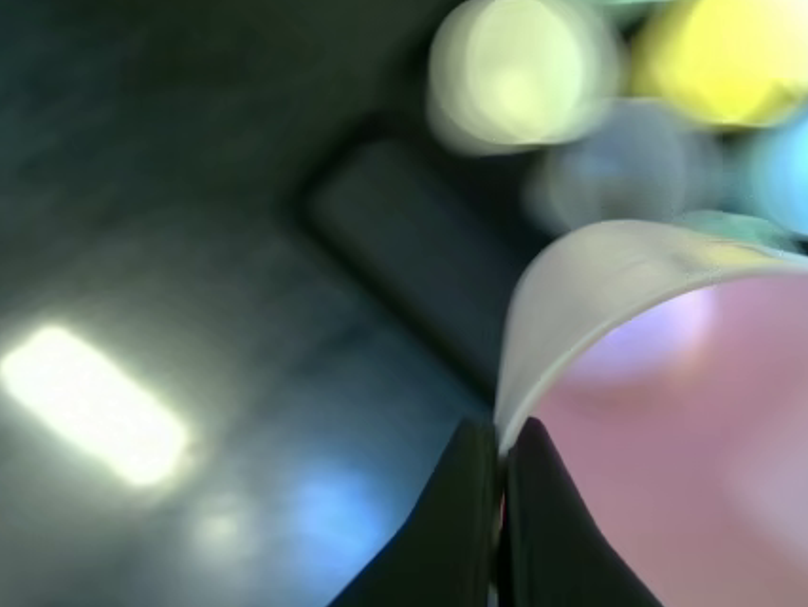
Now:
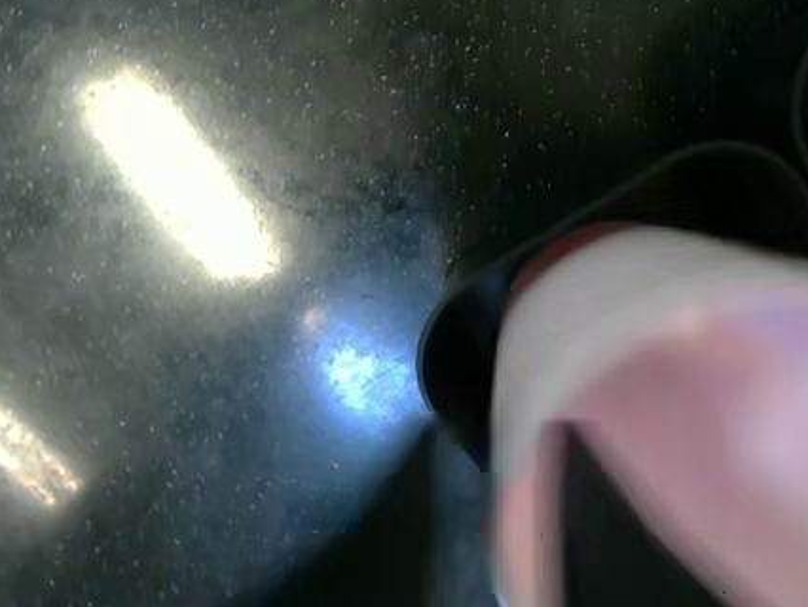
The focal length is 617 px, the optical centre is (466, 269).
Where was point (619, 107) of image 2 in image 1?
[369, 124]
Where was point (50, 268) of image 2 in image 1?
[110, 247]
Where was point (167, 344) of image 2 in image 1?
[173, 276]
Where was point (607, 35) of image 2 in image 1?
[355, 95]
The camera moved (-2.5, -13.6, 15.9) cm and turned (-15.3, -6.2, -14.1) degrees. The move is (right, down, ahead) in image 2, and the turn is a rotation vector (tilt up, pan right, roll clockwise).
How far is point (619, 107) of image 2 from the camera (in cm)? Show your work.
In image 1: (369, 124)
Lens distortion: small
Corrected for the turn = (369, 124) rotated by (15.3, 6.2, 14.1) degrees = (493, -76)
Parallax in y = -76 - 107 = -183 px
Pixels from centre = -76 - 269 = -345 px
Depth = (focal length * move down - pixels from centre * move ahead) / parallax = (617 * (-13.6) - (-345) * 15.9) / (-183) = (-8391.2 - (-5485.5)) / (-183) = -2905.7 / (-183) = 15.9 cm
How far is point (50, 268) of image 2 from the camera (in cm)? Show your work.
In image 1: (110, 247)
Lens distortion: small
Corrected for the turn = (110, 247) rotated by (15.3, 6.2, 14.1) degrees = (211, 3)
Parallax in y = 3 - 268 = -265 px
Pixels from centre = 3 - 269 = -266 px
Depth = (focal length * move down - pixels from centre * move ahead) / parallax = (617 * (-13.6) - (-266) * 15.9) / (-265) = (-8391.2 - (-4229.4)) / (-265) = -4161.8 / (-265) = 15.7 cm
